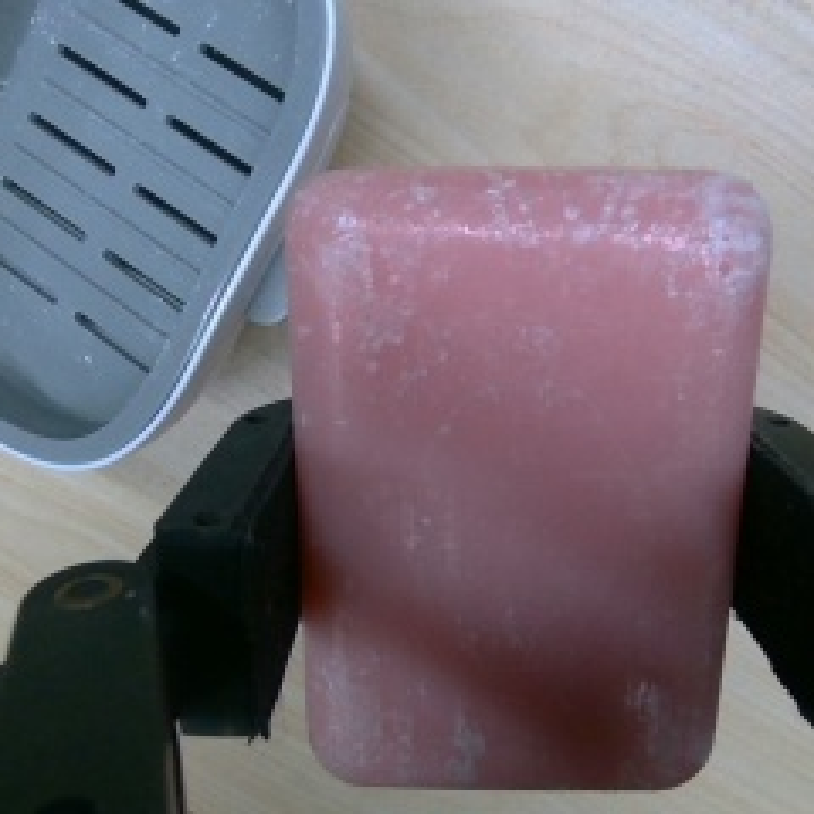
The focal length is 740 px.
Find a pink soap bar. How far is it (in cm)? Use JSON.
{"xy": [527, 459], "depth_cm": 7.9}
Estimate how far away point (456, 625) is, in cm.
8.4
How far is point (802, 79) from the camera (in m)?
0.183
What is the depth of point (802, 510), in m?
0.077
